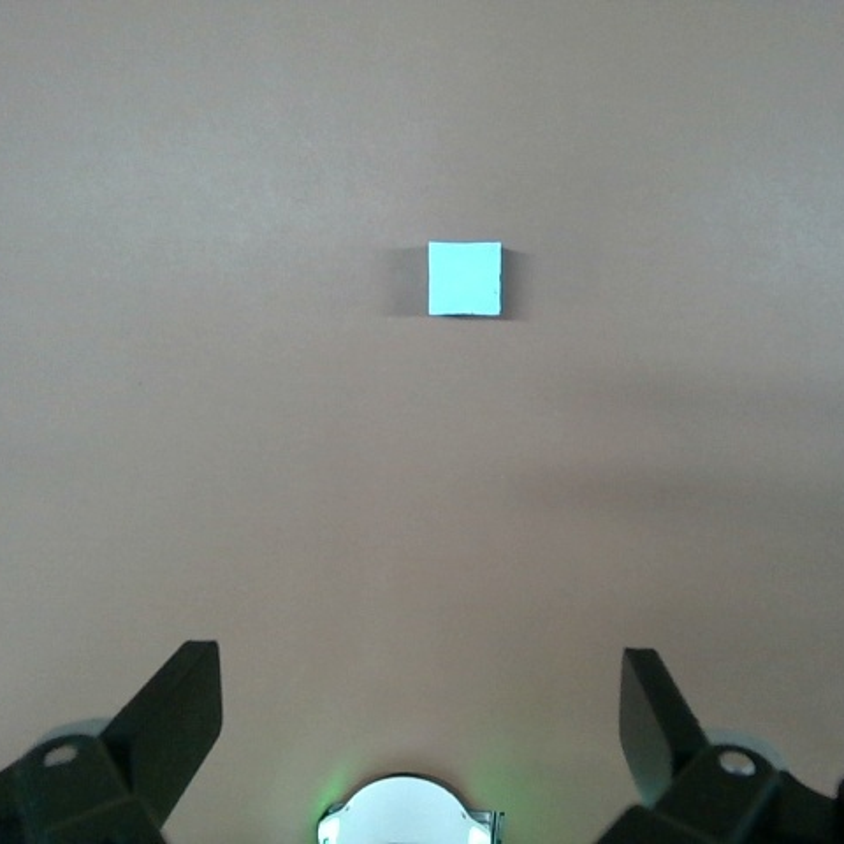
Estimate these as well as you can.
**Would the light sky-blue matte cube remain out ahead of the end effector after it moves 100cm forward? True or false?**
false

**How far do I shift left or right to line up with the light sky-blue matte cube?**
1.0cm to the right

**Up or down, in the image from the gripper's camera, to point the fingers at the light sky-blue matte cube?**
up

